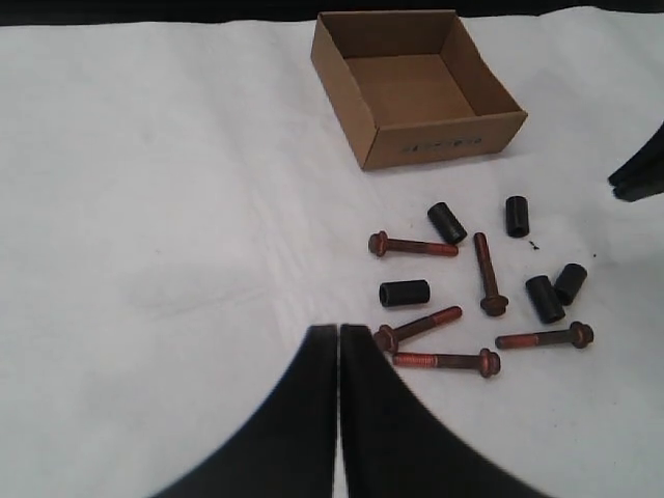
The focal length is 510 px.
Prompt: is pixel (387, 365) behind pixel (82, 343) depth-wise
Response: No

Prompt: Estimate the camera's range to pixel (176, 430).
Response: 0.316 m

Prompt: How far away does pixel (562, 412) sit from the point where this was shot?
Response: 0.362 m

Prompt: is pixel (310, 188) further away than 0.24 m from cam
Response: Yes

